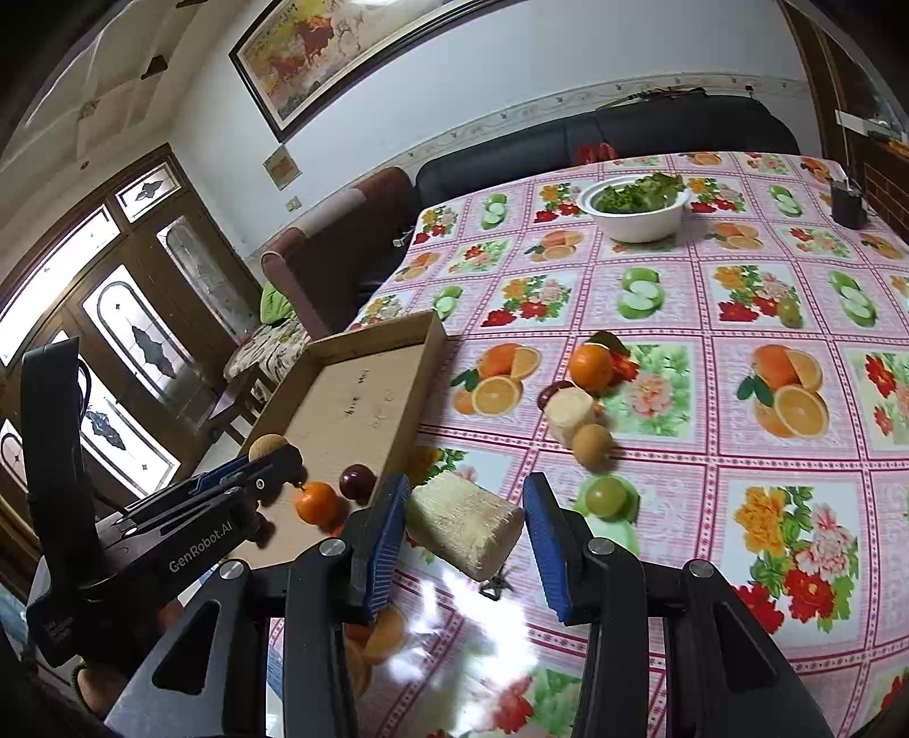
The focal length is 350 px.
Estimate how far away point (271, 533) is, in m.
0.269
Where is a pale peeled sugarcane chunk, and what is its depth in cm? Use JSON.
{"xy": [465, 525], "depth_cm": 10.4}
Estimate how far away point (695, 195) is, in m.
0.369
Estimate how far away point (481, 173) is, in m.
1.387
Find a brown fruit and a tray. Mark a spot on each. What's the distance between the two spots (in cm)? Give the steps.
Brown fruit: pixel (591, 447), depth ≈ 19.9 cm
Tray: pixel (362, 347), depth ≈ 42.2 cm
Difference in the image plane ≈ 22.1 cm
Depth difference = 42.2 − 19.9 = 22.3 cm
Straight-line distance = √(difference in the image plane² + depth difference²) = √(22.1² + 22.3²) = 31.4 cm
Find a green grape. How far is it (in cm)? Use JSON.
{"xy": [608, 494], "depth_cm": 17.6}
